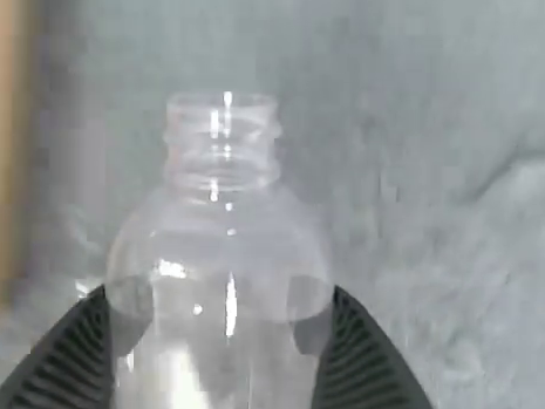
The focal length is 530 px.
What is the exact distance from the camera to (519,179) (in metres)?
0.278

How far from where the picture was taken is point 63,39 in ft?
0.718

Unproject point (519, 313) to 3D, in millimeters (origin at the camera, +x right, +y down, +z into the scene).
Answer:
(129, 57, 283)

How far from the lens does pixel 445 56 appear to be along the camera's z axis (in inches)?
10.50

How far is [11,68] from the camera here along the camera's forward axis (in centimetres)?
20.9

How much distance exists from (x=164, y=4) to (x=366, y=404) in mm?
195

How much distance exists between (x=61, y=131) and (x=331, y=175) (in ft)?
0.401

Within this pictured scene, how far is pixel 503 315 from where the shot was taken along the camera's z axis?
11.06 inches

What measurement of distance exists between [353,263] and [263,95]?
0.298 ft

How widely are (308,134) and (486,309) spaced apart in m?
0.131

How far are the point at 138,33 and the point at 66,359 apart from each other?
167mm

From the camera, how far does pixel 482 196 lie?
0.273 metres

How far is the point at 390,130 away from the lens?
0.258 metres

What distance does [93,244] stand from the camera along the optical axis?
225 millimetres

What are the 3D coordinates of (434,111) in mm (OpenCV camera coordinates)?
(79, -45, 264)

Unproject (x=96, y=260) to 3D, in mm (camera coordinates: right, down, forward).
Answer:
(-76, 24, 226)

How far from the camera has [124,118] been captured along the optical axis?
0.226 m

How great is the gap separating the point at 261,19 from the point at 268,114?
0.044 metres
